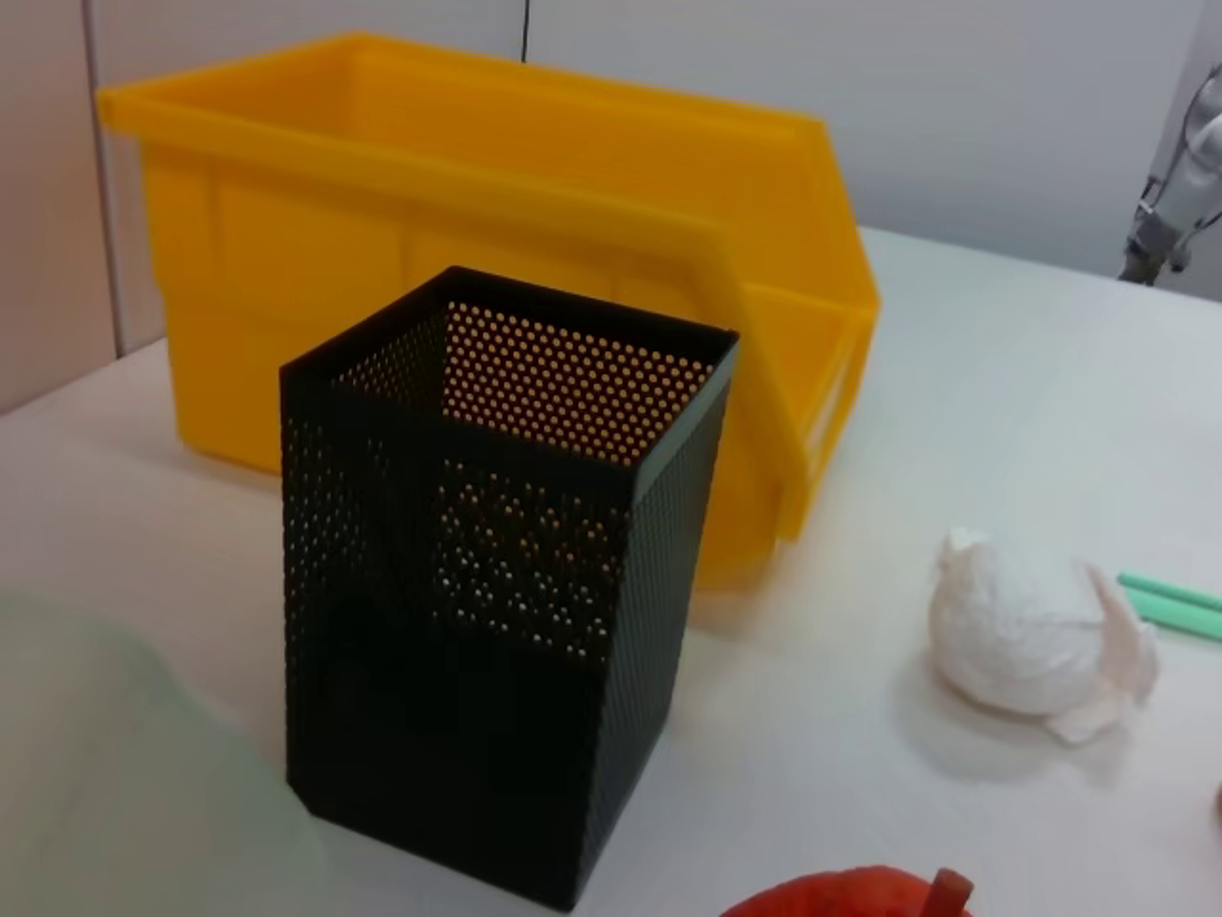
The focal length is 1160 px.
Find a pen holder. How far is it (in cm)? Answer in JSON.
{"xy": [499, 447], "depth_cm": 20.5}
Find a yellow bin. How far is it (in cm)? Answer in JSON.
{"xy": [319, 176], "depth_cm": 31.7}
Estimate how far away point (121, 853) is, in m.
0.207
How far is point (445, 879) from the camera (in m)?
0.254
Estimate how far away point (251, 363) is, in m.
0.362
